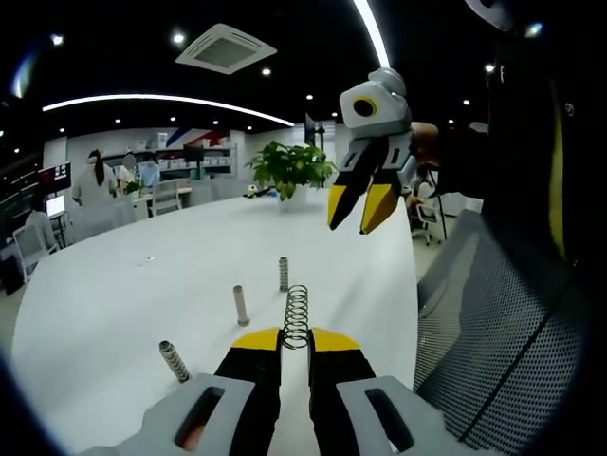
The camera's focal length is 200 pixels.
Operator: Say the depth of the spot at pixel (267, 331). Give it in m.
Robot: Depth: 0.096 m.
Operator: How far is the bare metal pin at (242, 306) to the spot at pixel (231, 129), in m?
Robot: About 7.222 m, straight-line.
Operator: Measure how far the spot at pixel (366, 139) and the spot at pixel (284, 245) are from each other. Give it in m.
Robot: 0.362 m or so.
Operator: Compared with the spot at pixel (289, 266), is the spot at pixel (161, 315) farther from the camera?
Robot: no
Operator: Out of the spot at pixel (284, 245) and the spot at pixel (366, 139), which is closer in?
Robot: The spot at pixel (366, 139) is nearer the lens.
